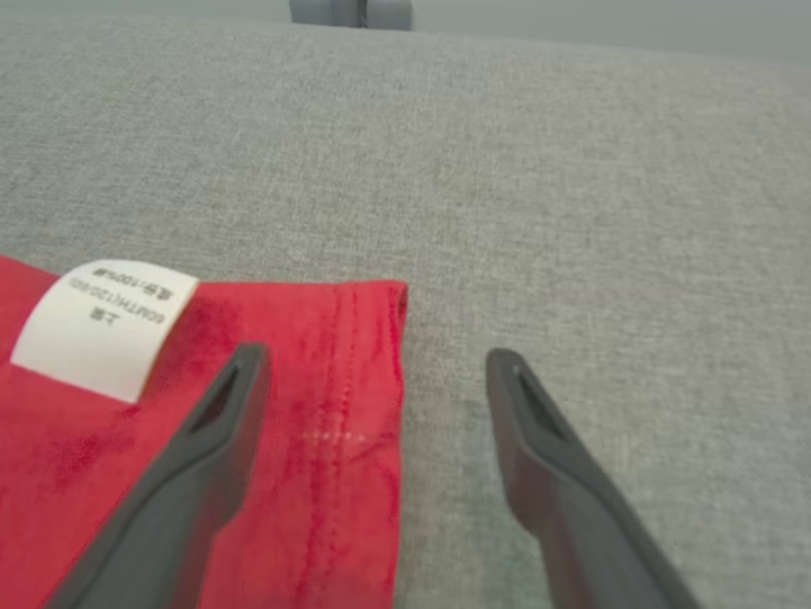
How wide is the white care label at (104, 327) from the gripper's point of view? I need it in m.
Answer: 0.025 meters
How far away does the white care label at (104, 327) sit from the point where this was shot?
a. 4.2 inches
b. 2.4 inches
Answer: a. 4.2 inches
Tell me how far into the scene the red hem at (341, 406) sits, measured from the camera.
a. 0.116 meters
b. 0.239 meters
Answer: a. 0.116 meters
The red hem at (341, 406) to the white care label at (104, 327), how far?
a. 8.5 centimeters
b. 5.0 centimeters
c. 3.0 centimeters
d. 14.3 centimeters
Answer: b. 5.0 centimeters
